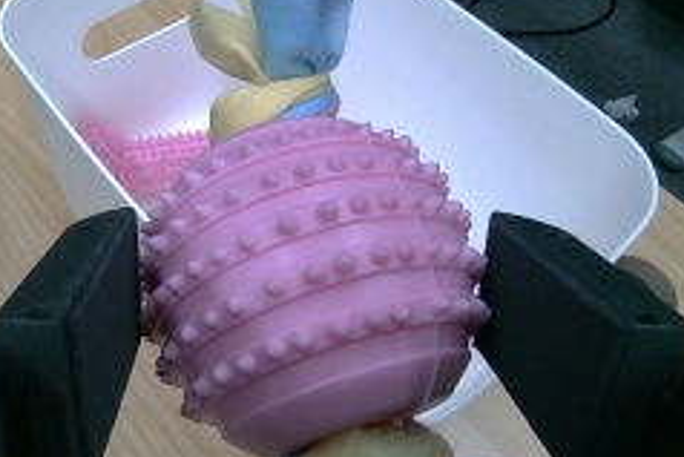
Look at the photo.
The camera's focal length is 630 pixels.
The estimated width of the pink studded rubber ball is five centimetres.
